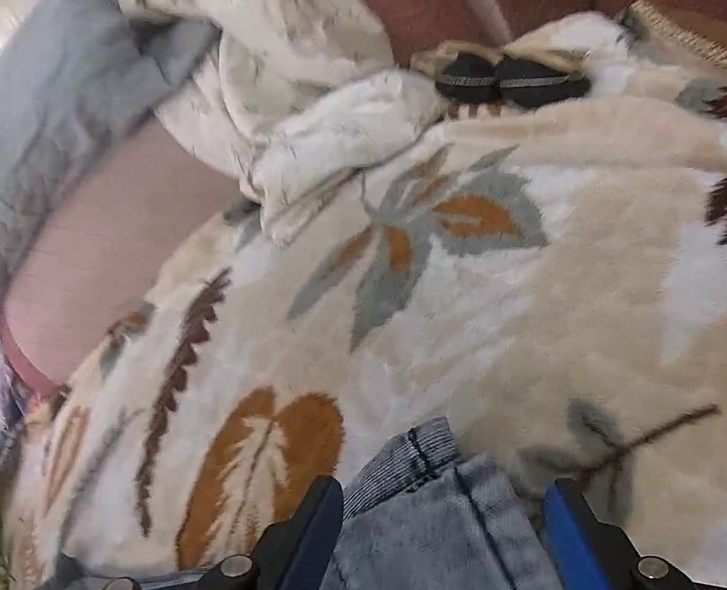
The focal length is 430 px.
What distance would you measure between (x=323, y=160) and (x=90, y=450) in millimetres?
372

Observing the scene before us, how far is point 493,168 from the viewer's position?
0.24 metres

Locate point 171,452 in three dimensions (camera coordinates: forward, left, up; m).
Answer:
(0.270, 0.144, -0.105)

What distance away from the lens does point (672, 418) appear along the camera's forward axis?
11.6 cm

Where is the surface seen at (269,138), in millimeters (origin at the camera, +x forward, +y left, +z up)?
(340, 83, 134)

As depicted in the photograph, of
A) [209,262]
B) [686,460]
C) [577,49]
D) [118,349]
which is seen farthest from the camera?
[118,349]

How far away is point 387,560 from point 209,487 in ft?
0.50

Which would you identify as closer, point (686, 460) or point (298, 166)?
point (686, 460)

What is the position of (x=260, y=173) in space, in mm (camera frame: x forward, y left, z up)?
(328, 84, 99)

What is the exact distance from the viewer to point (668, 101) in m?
0.19

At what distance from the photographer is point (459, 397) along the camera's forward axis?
0.17m

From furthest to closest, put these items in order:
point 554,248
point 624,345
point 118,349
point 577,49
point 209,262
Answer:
point 118,349 > point 209,262 > point 577,49 > point 554,248 > point 624,345

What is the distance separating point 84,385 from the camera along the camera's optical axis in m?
0.47

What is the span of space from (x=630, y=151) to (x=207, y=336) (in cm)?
31.5

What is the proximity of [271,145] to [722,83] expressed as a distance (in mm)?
335

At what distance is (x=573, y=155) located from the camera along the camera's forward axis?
8.09 inches

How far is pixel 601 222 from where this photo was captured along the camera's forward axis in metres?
0.18

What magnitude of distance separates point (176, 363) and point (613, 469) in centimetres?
32.4

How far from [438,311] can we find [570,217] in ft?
0.27

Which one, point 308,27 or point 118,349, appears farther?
point 118,349

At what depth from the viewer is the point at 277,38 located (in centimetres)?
30.5

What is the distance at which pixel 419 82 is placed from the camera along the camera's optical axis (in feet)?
0.96

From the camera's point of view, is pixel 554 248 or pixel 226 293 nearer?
pixel 554 248
